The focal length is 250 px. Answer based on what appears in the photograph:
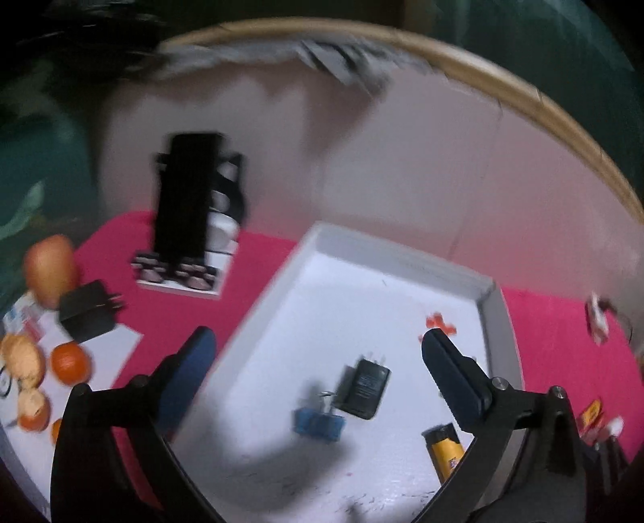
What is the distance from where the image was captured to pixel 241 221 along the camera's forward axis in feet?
0.95

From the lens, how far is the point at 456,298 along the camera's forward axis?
0.948ft

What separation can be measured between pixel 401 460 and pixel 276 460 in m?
0.10

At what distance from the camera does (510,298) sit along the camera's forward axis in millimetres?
303

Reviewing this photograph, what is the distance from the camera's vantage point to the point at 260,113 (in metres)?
0.24

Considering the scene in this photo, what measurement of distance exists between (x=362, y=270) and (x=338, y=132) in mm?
168

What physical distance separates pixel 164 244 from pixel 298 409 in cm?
21.0

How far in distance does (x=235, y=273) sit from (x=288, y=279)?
70 mm

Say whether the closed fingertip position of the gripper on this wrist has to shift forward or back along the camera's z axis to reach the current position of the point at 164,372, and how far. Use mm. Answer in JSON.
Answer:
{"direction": "back", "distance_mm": 60}

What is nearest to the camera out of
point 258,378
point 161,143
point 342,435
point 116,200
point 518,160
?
point 342,435

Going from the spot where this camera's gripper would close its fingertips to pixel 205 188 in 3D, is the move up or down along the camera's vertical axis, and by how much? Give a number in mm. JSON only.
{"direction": "up", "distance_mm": 113}

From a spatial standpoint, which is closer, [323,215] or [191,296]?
[191,296]

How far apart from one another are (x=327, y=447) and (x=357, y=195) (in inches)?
10.27

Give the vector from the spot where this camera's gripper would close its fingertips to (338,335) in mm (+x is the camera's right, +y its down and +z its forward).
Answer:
(19, 34, 100)

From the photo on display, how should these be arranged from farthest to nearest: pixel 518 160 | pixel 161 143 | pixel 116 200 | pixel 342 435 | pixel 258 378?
pixel 116 200, pixel 161 143, pixel 518 160, pixel 258 378, pixel 342 435

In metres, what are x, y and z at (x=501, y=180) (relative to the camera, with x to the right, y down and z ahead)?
(0.230, -0.106, 0.237)

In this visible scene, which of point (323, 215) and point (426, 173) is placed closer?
point (426, 173)

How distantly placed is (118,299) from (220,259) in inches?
5.28

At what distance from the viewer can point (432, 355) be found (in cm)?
9.6

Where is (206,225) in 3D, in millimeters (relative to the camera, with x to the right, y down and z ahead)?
(-115, -39, 235)

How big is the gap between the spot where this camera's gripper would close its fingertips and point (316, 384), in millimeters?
87

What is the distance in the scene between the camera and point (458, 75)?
200 mm

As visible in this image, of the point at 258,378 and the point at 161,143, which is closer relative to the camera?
the point at 258,378

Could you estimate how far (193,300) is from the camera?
23.4 centimetres

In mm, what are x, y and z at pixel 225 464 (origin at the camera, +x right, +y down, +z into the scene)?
(-66, 142, 123)

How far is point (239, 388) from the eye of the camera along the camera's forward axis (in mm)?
175

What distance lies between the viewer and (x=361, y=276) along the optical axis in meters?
0.30
